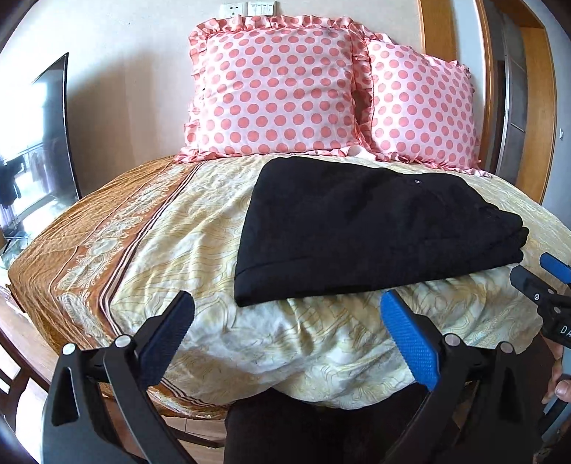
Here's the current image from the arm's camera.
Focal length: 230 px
Checking the black pants located at (366, 225) against pixel (357, 264), the one with less depth is pixel (357, 264).
Pixel (290, 243) and the yellow bedspread located at (201, 225) are 10.8 centimetres apart.
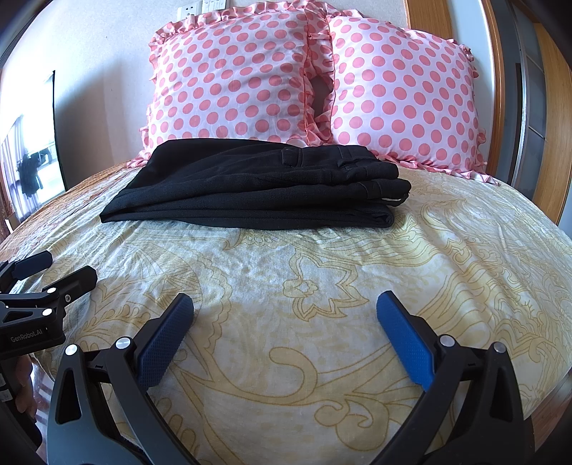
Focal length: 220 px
Checking the pants located at (257, 189) against the cream bedspread located at (321, 304), the one with less depth is the cream bedspread.
The pants located at (257, 189) and pixel (392, 253) are 11.7 centimetres apart.
